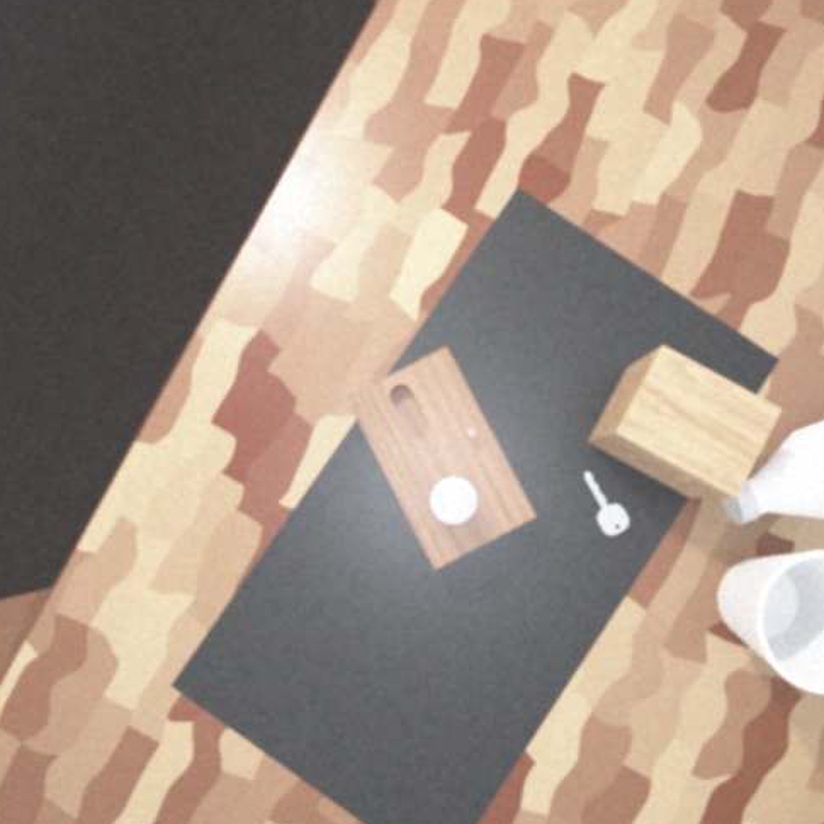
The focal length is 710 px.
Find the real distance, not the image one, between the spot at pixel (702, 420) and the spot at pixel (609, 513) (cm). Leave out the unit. 11.2
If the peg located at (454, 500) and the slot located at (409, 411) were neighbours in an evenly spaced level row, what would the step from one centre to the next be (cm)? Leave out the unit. 7.3
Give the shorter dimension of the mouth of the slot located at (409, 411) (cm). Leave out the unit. 1.7
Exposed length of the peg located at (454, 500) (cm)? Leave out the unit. 3.3
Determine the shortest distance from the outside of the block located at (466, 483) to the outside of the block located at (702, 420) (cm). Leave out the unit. 6.7
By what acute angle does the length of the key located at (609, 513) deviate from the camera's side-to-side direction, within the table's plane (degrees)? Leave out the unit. 61
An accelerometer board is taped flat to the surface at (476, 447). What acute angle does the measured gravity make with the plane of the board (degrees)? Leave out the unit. 89
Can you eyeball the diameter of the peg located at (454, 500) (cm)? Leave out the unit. 3.1
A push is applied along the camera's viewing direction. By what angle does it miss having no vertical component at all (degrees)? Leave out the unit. 83
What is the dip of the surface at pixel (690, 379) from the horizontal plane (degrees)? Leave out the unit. 0
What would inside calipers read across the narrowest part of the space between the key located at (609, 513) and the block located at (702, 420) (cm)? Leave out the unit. 2.1
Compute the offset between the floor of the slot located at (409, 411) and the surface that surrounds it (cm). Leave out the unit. 1.2
